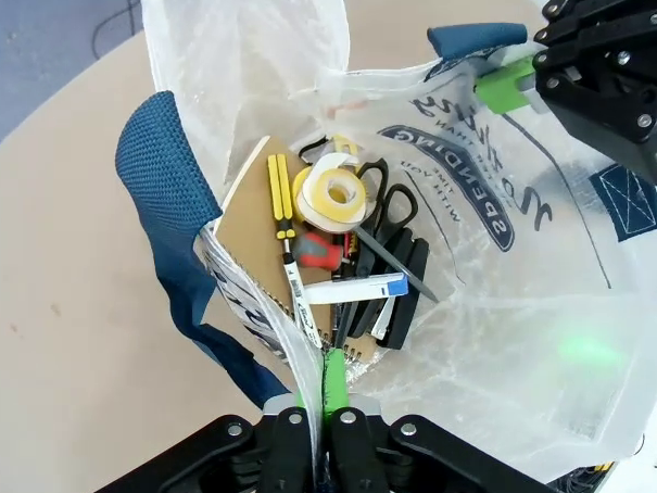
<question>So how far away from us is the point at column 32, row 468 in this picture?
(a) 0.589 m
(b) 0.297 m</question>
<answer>b</answer>
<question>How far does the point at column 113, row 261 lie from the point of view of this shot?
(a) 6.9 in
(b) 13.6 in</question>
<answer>b</answer>
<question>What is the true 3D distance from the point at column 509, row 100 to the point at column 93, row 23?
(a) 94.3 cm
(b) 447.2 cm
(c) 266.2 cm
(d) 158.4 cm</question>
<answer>d</answer>
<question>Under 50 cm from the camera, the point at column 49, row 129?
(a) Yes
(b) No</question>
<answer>a</answer>
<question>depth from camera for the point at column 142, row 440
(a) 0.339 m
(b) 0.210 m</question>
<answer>a</answer>
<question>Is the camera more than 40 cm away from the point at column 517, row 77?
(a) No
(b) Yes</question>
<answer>a</answer>
